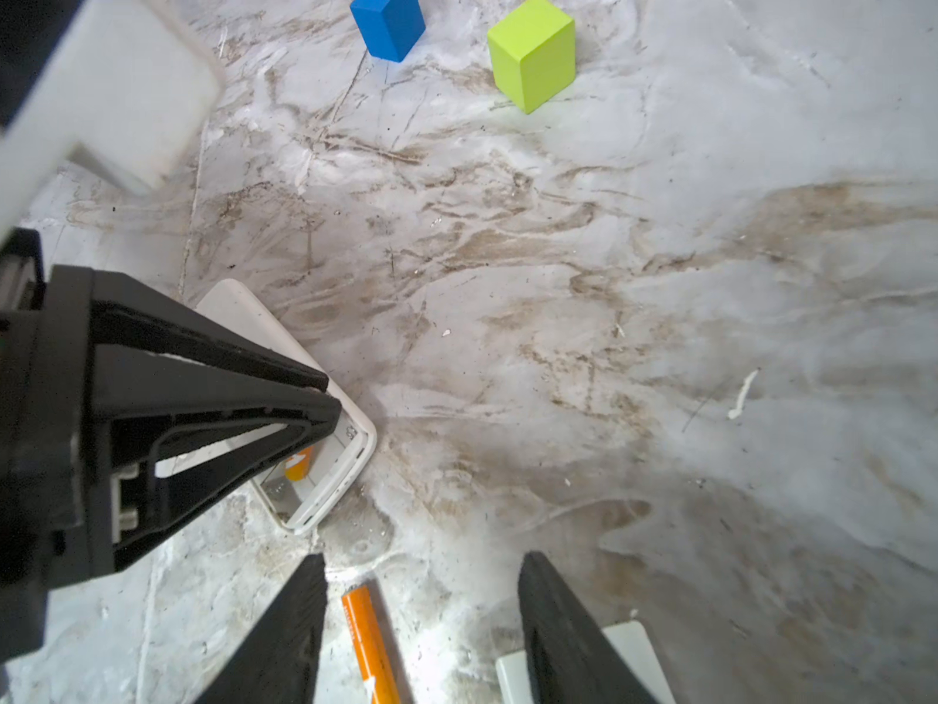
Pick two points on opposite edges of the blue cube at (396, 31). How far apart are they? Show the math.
Real size ≈ 4.1 cm
Opposite edges: (360, 31), (424, 31)
Apparent size = 424 - 360 = 64 px
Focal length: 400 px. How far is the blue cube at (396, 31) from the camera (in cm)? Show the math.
Distance = focal length × real size / apparent size = 400 × 4.1 / 64 = 25.6 cm
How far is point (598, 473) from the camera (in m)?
0.141
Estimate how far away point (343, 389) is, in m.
0.189
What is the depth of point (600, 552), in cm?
13.3
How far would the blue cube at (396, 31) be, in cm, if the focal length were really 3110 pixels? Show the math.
Distance = focal length × real size / apparent size = 3110 × 4.1 / 64 = 199.2 cm
